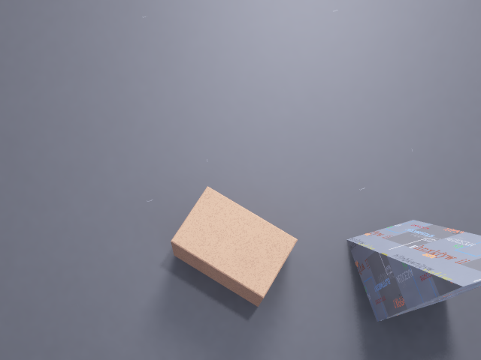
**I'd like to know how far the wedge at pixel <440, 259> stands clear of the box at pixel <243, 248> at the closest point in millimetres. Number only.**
51

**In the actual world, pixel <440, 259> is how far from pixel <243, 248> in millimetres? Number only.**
144

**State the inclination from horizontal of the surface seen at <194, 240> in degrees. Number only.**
0

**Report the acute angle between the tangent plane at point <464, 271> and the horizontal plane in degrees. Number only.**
67

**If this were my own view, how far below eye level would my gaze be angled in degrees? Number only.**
70

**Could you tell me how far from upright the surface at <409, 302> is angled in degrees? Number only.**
0

